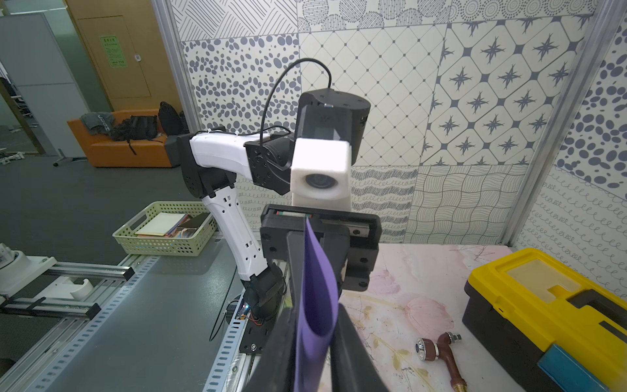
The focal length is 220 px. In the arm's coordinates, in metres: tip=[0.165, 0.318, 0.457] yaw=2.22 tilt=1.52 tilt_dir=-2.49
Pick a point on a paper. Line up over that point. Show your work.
Paper: at (316, 319)
Where the gripper would land: (311, 316)
Error right in the picture ≈ 0.002 m
Error up in the picture ≈ -0.002 m
Picture right, in the arm's axes = (cos(yaw), sin(yaw)) = (cos(2.22), sin(2.22)) = (-0.605, 0.797)
Picture up, in the arm's axes = (-sin(yaw), cos(yaw)) = (-0.797, -0.605)
Move = error right × picture right + error up × picture up = 0.002 × (-0.605, 0.797) + (-0.002) × (-0.797, -0.605) = (0.000, 0.003) m
Target = tip + move = (0.165, 0.318) + (0.000, 0.003) = (0.165, 0.321) m
Length of the move = √(0.000² + 0.003²) = 0.003 m
Lined up before moving (within 0.02 m)? 0.003 < 0.02, so yes
